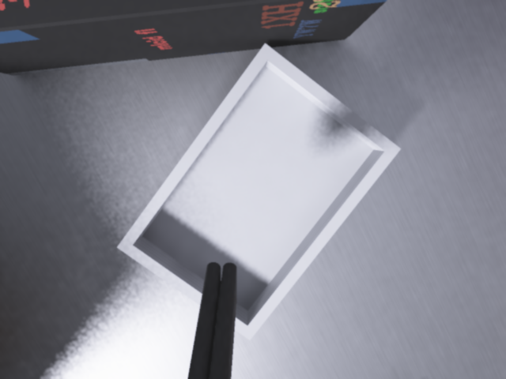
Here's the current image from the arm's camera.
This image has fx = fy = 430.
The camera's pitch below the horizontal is 82 degrees.
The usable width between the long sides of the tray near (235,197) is 2.4in.
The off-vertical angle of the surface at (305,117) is 90 degrees.
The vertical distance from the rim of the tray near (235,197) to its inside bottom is 0.6in.
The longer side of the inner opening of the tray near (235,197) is 3.7in.
